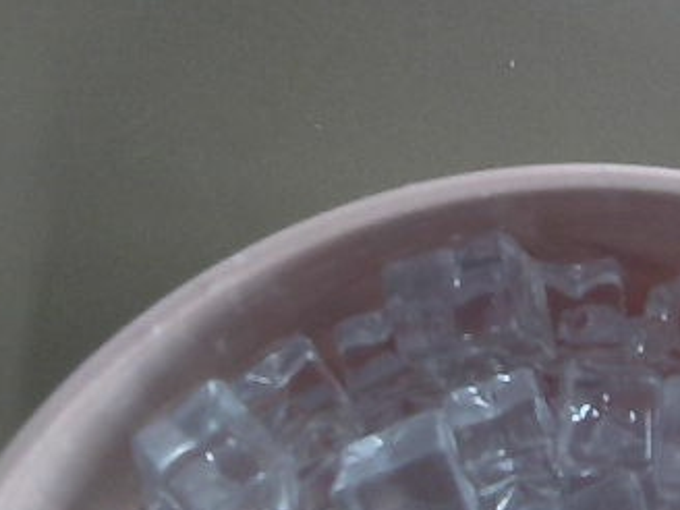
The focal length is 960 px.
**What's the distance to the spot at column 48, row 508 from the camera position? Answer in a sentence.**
The distance from the camera to the spot at column 48, row 508 is 6.3 inches.

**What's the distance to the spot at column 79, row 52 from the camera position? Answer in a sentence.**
The distance from the camera to the spot at column 79, row 52 is 9.5 inches.

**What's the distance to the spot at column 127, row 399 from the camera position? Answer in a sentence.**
The distance from the camera to the spot at column 127, row 399 is 6.3 inches.

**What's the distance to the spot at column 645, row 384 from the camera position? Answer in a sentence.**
The distance from the camera to the spot at column 645, row 384 is 6.9 inches.

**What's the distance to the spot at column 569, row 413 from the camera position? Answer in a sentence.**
The distance from the camera to the spot at column 569, row 413 is 7.0 inches.

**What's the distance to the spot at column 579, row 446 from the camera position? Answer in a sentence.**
The distance from the camera to the spot at column 579, row 446 is 6.9 inches.

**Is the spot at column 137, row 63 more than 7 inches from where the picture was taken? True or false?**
true

